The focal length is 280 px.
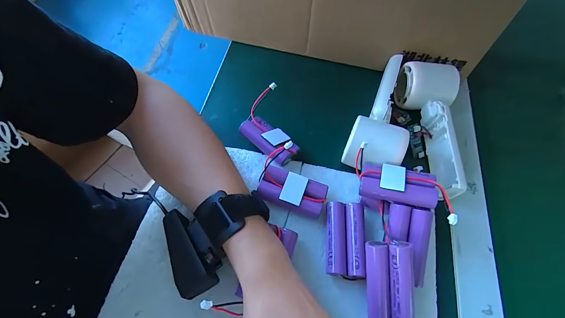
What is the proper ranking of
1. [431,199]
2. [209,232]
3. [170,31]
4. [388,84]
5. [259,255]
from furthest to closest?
[170,31] > [388,84] > [431,199] > [209,232] > [259,255]

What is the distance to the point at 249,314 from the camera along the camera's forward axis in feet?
0.608

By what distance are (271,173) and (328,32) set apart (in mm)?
252

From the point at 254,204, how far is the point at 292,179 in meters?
0.060

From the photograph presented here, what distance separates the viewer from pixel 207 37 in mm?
1410

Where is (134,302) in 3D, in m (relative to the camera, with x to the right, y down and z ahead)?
(-0.126, 0.122, 0.238)

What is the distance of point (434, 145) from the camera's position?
33.0cm

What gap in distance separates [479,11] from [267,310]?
0.354 m

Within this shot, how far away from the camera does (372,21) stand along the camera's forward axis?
1.202ft

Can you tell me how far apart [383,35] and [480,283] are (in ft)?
1.022

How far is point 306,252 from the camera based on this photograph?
0.266 meters

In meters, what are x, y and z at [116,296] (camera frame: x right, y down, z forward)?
(-0.142, 0.117, 0.239)

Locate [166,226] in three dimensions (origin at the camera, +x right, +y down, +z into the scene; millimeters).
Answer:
(-102, 59, 247)

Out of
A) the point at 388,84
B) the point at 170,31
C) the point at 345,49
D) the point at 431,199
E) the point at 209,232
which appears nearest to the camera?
the point at 209,232

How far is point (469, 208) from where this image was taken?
299 millimetres

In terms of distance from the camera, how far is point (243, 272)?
0.643ft

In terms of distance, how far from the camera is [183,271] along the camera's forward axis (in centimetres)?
22.6

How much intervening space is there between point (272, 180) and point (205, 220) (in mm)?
81

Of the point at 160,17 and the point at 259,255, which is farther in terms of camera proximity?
the point at 160,17

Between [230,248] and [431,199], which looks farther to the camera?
[431,199]

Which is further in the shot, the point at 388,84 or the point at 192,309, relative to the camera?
the point at 388,84

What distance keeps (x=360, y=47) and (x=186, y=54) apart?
135.0 cm

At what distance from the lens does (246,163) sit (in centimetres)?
30.4
